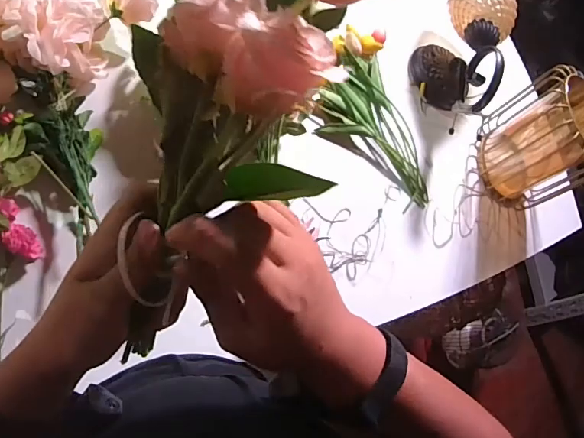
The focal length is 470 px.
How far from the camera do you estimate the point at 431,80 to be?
87.3cm

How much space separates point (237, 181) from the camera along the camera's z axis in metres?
0.24

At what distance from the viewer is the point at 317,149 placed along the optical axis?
778mm

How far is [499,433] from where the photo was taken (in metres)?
0.35

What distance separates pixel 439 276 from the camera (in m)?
0.81

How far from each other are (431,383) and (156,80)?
0.29 meters

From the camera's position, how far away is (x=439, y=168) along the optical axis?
2.827 ft

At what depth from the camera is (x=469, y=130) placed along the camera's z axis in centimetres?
92.1

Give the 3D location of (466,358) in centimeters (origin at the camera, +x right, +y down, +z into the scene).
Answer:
(60.8, 47.5, 146.6)

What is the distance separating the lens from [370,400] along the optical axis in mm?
302

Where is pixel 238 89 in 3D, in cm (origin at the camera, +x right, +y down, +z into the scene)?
(-2.2, -5.4, 19.3)

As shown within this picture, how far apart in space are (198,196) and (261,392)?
7.75 inches

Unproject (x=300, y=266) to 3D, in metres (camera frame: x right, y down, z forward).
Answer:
(0.005, 0.026, 0.261)

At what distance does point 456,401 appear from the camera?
0.34 metres
